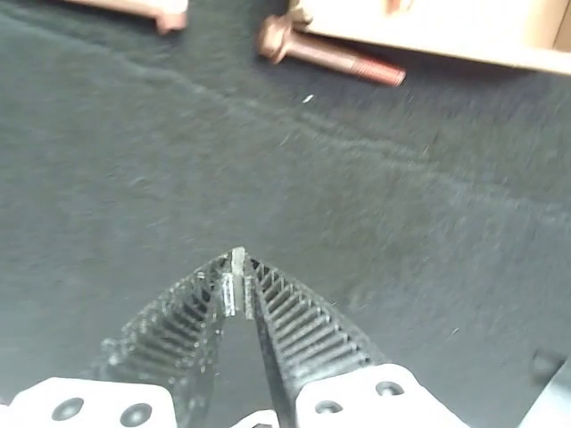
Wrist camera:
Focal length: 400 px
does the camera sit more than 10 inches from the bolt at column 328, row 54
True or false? false
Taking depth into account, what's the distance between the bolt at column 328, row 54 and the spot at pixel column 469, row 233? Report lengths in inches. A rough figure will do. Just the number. 5
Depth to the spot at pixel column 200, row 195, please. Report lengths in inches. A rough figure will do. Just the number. 8
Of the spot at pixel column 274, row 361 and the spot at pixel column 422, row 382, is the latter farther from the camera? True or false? true
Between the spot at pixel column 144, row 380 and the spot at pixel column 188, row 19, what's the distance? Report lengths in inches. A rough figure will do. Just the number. 5
